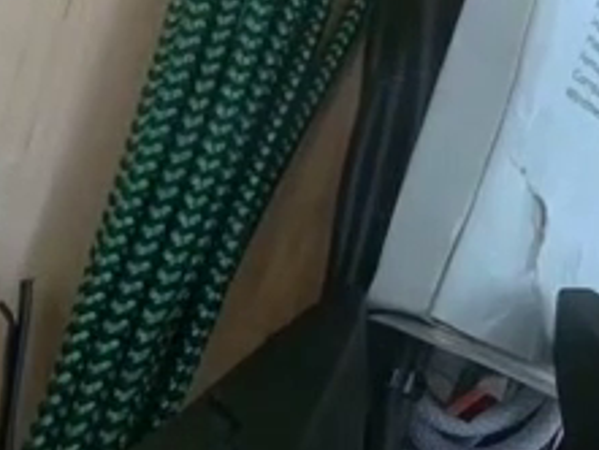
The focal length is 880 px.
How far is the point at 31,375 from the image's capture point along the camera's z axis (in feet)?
0.36

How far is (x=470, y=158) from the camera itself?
10.4cm

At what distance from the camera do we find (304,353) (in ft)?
0.28

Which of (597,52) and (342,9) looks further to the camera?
(342,9)

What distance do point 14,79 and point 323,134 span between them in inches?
1.86

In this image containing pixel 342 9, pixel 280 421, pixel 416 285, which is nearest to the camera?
pixel 280 421

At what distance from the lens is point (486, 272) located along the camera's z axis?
4.03 inches

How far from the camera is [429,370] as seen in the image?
13.0cm

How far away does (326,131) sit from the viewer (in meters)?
0.14

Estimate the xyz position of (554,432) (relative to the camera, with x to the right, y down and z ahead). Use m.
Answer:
(0.040, 0.032, 0.135)

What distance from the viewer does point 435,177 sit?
0.11 metres

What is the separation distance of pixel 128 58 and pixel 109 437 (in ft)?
0.16

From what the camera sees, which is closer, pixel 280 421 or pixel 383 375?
pixel 280 421

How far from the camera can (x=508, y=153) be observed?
10.4 cm

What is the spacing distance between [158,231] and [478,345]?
0.132 feet

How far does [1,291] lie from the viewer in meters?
0.11

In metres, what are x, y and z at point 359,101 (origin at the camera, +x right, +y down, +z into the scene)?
(0.009, -0.018, 0.131)

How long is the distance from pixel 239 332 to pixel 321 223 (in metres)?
0.02

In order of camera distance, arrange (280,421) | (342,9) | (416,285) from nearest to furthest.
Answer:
(280,421), (416,285), (342,9)

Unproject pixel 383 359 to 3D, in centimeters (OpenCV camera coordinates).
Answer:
(1.1, 1.7, 11.2)

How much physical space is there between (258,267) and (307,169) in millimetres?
17

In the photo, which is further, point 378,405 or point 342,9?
point 342,9
